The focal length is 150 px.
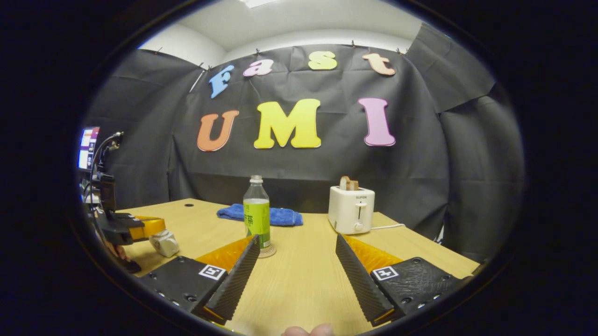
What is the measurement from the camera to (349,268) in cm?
9.0

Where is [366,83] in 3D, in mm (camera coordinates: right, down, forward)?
(396, -612, 691)

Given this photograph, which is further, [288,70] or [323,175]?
[288,70]

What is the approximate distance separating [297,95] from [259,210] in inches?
30.46

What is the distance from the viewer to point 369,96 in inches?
26.39

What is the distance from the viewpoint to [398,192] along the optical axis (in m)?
0.610

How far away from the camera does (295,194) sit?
0.729m

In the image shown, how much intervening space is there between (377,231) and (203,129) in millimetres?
1218

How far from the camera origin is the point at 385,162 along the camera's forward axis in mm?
630

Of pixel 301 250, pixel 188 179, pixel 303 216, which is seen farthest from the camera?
pixel 188 179

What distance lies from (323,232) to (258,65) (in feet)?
4.477

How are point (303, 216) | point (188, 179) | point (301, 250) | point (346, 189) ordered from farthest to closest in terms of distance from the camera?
1. point (188, 179)
2. point (303, 216)
3. point (346, 189)
4. point (301, 250)

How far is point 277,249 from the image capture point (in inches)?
13.60

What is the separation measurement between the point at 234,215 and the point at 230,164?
0.382 meters

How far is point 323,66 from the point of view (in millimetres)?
783

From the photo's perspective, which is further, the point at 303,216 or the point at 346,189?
the point at 303,216

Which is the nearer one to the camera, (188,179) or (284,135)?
(284,135)

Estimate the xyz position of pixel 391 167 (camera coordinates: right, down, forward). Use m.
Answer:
(0.433, -0.025, 0.622)

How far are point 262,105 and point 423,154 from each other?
0.967m

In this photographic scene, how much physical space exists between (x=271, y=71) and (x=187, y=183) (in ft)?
3.713

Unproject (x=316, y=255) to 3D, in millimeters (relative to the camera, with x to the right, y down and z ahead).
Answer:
(38, 239, 322)

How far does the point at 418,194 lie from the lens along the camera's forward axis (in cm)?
57.1

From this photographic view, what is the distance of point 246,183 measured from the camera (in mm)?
761
